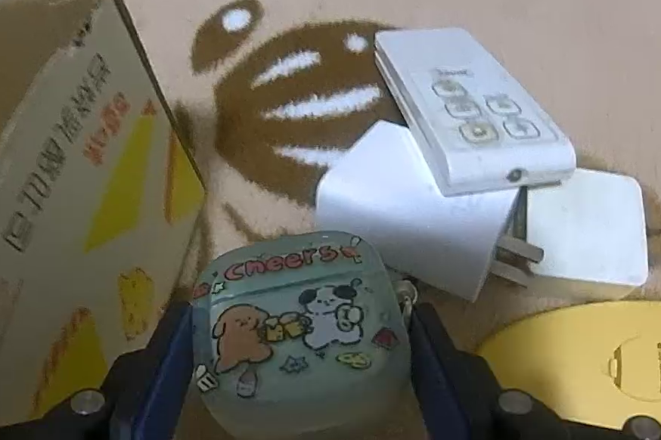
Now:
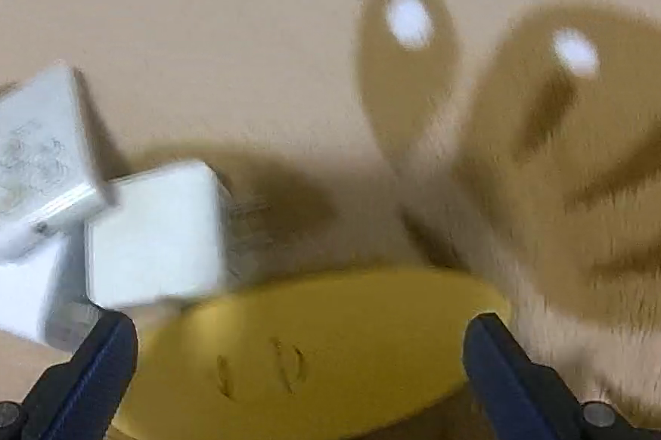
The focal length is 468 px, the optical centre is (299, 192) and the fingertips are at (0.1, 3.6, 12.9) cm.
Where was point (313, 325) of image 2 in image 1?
out of view
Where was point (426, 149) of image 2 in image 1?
out of view
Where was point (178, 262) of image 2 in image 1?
[617, 256]
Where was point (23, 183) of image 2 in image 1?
[491, 124]
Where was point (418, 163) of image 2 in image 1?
out of view
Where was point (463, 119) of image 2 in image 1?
out of view
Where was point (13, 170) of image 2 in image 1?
[461, 106]
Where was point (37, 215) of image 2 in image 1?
[519, 160]
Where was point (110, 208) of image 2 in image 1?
[557, 184]
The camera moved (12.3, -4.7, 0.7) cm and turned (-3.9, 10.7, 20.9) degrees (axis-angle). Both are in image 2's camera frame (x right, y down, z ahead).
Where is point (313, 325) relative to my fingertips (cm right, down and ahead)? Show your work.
Match in image 1: out of view, so can't triangulate
Depth ≈ 14.5 cm
Right of the camera ≈ 0.4 cm
Down from the camera ≈ 4.3 cm
Offset = (right, down, depth) - fingertips = (0.4, 4.3, 14.5) - (0.1, 3.6, 12.9) = (0.3, 0.7, 1.6) cm
Between the fingers? maybe
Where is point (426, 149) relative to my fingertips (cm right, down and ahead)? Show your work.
Match in image 1: out of view, so can't triangulate
Depth ≈ 16.7 cm
Right of the camera = (x - centre x) * depth / focal length = (426 - 299) * 16.7 / 468 = 4.5 cm
Down from the camera = (y - centre y) * depth / focal length = (149 - 192) * 16.7 / 468 = -1.5 cm
Offset = (right, down, depth) - fingertips = (4.5, -1.5, 16.7) - (0.1, 3.6, 12.9) = (4.4, -5.1, 3.8) cm
Between the fingers? no
